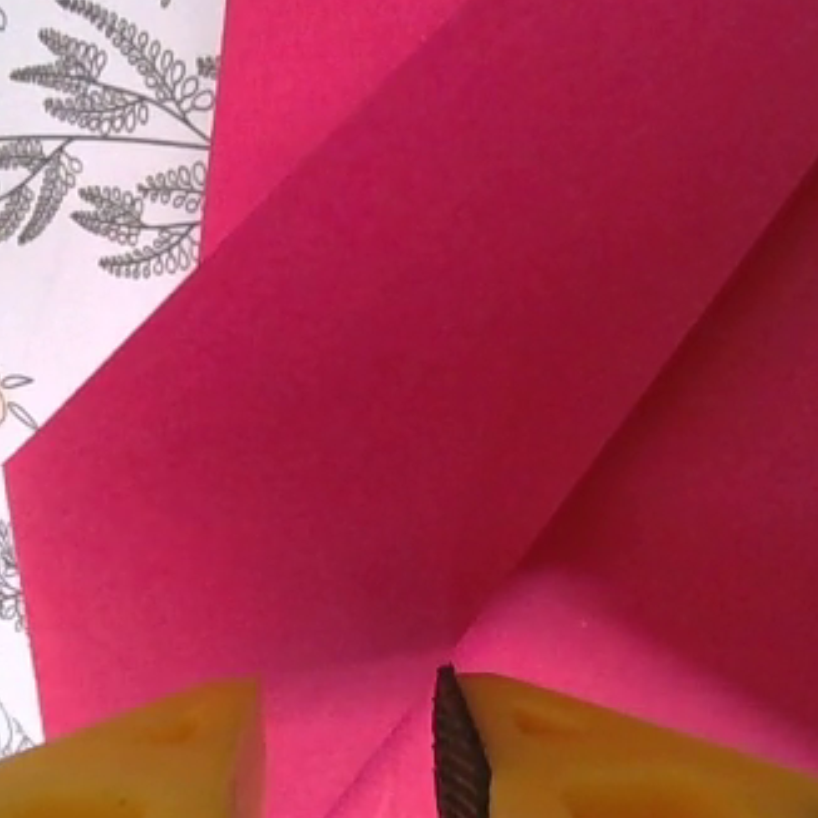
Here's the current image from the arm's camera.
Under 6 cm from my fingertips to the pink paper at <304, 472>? yes
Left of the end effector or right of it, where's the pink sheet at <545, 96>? right
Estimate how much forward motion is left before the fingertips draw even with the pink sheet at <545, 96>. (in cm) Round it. 2 cm
